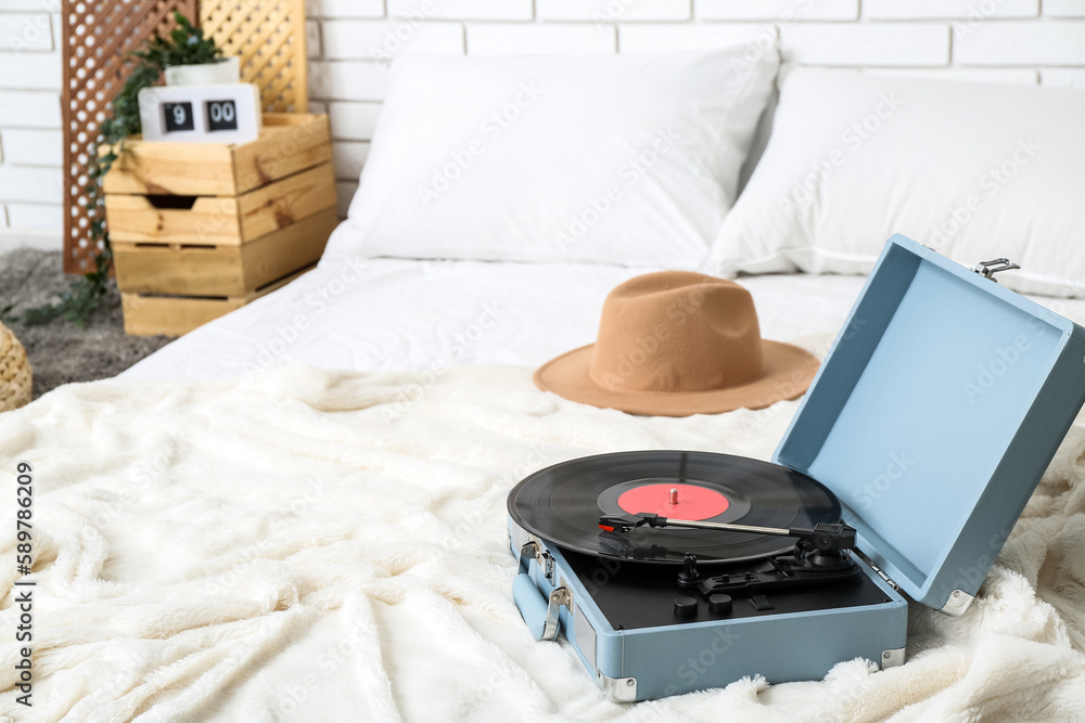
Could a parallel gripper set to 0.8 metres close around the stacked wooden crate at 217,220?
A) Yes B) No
A
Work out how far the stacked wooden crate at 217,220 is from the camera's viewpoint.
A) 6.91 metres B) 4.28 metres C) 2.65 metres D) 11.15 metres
C
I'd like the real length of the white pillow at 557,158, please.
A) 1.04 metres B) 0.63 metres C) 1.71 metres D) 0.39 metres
B
